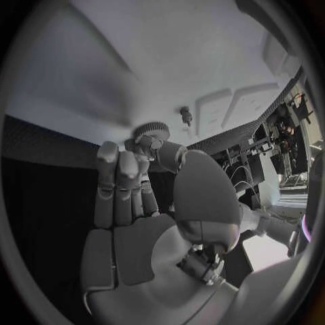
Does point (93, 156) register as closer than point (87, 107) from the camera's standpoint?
No

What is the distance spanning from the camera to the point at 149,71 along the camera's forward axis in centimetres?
6.0

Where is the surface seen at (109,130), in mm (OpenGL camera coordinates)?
(-74, 36, -112)

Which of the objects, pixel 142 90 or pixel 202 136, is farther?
pixel 202 136

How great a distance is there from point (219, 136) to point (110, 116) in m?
0.322

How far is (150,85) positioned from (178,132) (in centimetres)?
11.2

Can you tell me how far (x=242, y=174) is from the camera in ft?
3.126

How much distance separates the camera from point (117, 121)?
10.3cm

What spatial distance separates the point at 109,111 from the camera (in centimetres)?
8.3

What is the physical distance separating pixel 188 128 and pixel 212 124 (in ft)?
0.170

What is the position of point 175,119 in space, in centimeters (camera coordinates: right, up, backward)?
(2.1, 5.3, -13.7)

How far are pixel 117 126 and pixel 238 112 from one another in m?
0.222

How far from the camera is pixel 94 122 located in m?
0.088

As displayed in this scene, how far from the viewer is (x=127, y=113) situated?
9.6cm

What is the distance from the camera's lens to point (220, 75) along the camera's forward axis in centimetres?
7.2

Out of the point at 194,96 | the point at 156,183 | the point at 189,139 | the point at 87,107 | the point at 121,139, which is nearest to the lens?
the point at 87,107

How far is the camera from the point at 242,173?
37.60 inches
